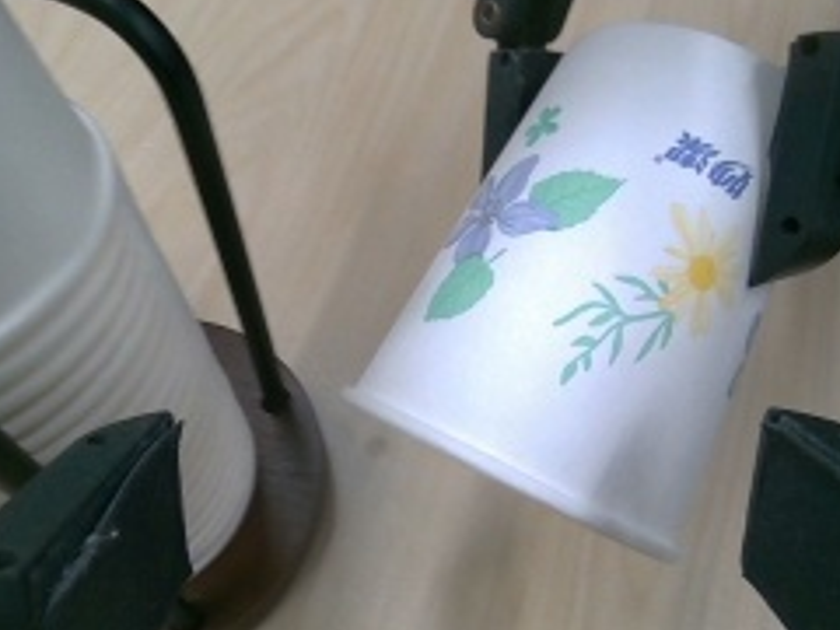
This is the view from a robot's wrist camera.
Question: Teleop here, how wide is the white paper cup @ column 554, row 365 so I can set the jaws? (Unit: mm)
Answer: 53 millimetres

Question: Give an estimate of the overall length of the white paper cup @ column 554, row 365. (Unit: mm)
Answer: 82 millimetres

